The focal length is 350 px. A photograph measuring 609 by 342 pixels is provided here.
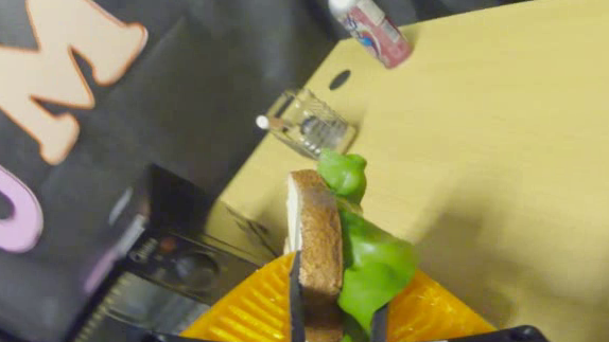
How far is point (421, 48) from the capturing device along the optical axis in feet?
1.61

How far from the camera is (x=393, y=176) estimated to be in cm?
37.6

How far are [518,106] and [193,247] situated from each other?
1.082 ft

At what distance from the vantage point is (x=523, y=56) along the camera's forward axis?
31.3 centimetres

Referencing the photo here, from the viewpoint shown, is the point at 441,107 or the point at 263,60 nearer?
the point at 441,107

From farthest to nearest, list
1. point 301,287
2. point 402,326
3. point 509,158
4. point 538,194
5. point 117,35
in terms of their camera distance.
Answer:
1. point 117,35
2. point 509,158
3. point 538,194
4. point 301,287
5. point 402,326

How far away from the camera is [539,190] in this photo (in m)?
0.23

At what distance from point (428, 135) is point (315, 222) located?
0.29 meters

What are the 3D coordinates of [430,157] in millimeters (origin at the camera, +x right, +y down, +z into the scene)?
(132, -14, 350)

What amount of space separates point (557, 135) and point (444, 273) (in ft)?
0.54

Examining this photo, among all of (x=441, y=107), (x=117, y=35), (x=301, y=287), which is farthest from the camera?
(x=117, y=35)

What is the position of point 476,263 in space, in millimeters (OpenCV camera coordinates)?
(131, 88, 241)

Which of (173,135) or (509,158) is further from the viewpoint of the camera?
(173,135)

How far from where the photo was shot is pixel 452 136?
34.1 cm

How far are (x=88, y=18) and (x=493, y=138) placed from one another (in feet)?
2.44

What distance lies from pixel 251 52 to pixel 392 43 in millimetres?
351

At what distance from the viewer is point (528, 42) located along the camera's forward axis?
12.35 inches

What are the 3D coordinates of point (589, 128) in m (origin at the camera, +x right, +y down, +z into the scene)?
(0.233, -0.029, 0.215)

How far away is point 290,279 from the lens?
4.60 inches

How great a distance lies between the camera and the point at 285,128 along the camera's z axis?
44.0 centimetres

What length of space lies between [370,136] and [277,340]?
0.39m

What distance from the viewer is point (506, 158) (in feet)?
0.90

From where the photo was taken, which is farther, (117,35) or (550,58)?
(117,35)
